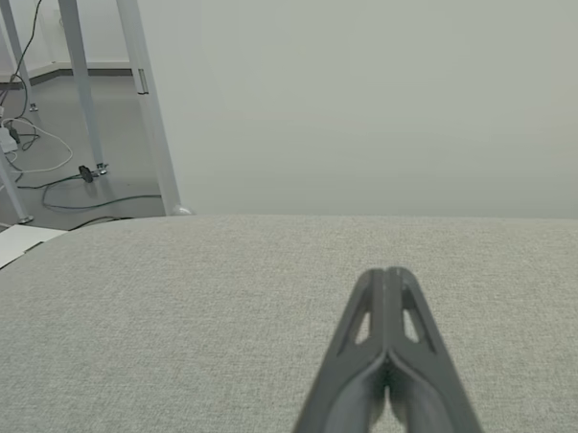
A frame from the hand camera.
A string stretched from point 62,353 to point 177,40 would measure 47.7 centimetres.
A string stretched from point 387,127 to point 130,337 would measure 45.6 centimetres.
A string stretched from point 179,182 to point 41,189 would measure 103.9 centimetres.
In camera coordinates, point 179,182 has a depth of 78.7 centimetres.
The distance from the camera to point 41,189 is 163.0 centimetres.
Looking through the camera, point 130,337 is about 33.2 centimetres away.
